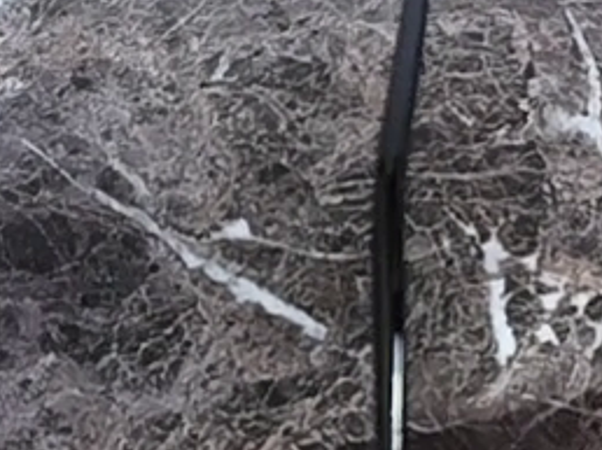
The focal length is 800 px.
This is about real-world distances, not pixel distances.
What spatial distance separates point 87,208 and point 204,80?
0.06 meters

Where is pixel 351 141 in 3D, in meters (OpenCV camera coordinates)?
(0.016, -0.027, 0.253)

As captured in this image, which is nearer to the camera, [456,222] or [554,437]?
[554,437]

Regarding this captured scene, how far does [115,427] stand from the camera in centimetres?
22.5

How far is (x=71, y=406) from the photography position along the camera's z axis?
0.23 m

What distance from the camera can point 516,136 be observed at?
0.25 m

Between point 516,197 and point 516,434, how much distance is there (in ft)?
0.24

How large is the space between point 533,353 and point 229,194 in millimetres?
104

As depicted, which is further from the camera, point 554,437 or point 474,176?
point 474,176

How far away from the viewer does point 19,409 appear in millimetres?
227

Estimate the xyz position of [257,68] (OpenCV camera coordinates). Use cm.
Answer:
(-1.5, -5.1, 26.1)

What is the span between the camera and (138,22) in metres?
0.27

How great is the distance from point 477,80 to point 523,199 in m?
0.04

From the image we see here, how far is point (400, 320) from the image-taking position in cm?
23.5

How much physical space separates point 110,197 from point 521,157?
5.17 inches

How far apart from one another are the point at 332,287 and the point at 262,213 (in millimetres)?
31

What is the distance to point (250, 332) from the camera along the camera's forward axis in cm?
23.4

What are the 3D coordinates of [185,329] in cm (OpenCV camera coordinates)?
(-3.4, 3.1, 23.4)

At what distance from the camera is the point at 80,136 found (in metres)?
0.25

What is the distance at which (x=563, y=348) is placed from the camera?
232 millimetres
